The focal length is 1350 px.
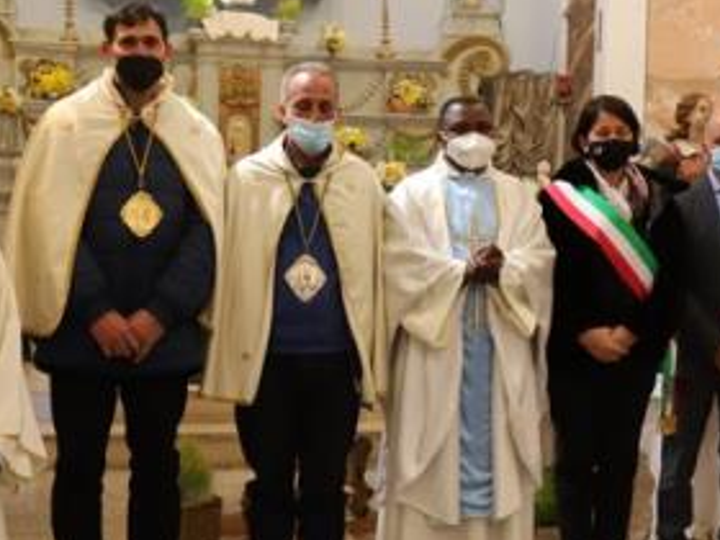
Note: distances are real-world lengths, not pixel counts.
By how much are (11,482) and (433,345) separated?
1.46 metres

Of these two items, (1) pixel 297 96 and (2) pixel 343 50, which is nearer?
(1) pixel 297 96

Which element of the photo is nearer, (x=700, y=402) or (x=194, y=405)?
(x=700, y=402)

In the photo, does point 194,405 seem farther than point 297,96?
Yes

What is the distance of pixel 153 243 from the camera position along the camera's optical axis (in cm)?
395

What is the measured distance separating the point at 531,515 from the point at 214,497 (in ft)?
5.15

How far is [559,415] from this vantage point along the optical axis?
14.7 ft

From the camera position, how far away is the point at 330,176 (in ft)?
13.8

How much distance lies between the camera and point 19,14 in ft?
35.2

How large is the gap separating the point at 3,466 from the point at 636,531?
3.40 meters

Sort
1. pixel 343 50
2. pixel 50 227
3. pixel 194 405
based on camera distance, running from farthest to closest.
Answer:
pixel 343 50
pixel 194 405
pixel 50 227

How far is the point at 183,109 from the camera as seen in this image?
4129 millimetres

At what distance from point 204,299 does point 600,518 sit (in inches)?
62.4

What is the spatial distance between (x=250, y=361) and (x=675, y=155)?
2147mm

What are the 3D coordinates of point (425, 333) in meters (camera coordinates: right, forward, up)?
(0.21, 4.20, -0.20)

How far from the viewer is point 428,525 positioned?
4.31 m

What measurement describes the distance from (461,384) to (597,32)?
5.03 metres

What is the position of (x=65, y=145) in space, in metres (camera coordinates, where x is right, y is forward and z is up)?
(-0.84, 3.93, 0.36)

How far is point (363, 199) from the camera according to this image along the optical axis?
421cm

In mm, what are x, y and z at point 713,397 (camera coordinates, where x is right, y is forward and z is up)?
(1275, 4820, -459)

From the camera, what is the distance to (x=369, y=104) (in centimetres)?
1043

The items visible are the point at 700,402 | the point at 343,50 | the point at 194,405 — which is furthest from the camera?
the point at 343,50

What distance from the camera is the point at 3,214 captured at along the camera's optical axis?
9246 millimetres
